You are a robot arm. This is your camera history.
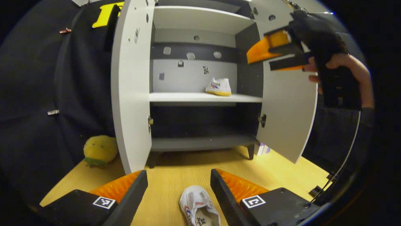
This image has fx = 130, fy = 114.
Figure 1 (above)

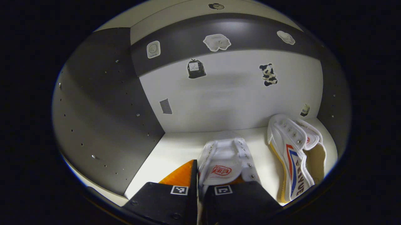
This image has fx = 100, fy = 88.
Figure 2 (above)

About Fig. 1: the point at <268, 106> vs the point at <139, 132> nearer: The point at <139, 132>.
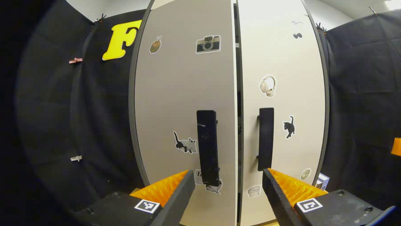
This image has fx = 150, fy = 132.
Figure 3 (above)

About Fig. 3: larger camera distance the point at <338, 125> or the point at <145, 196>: The point at <338, 125>.
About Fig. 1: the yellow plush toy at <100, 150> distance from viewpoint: 17.2 inches.
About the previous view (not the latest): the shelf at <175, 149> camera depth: 9.0 inches.
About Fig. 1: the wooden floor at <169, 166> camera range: 21.1 inches.
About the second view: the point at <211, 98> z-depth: 8.3 inches.
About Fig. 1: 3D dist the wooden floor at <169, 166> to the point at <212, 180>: 18.2 inches.
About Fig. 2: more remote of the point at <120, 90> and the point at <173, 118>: The point at <173, 118>.
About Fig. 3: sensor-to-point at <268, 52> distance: 9.4 inches.
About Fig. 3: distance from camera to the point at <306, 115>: 9.8 inches.
